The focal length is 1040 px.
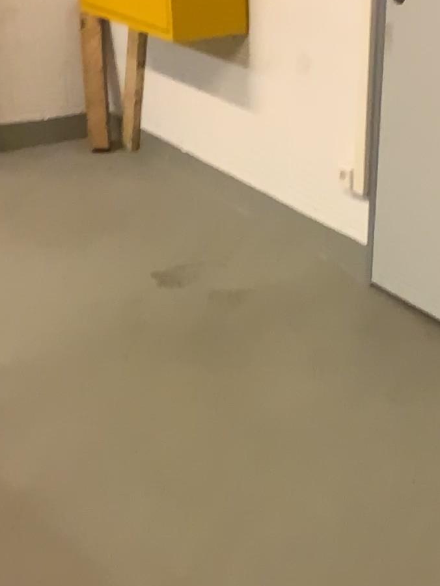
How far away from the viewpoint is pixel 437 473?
2.47m

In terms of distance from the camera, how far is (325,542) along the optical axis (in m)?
2.24

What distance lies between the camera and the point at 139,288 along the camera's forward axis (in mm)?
3522

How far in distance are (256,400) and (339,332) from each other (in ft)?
1.59

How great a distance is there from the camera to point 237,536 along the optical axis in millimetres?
2268

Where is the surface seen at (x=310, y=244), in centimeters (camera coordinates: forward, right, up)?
(379, 33, 18)

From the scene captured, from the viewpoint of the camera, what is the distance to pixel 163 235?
3.95 m

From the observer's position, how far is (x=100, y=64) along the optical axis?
473 centimetres

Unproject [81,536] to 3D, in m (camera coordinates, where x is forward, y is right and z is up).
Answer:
(2.30, -0.31, -0.54)

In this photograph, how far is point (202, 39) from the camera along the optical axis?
12.3 feet

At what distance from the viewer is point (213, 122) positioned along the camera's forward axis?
4168mm

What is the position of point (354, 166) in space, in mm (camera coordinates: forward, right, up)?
(3376, 437, 410)

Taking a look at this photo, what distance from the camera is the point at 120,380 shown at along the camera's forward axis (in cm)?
294
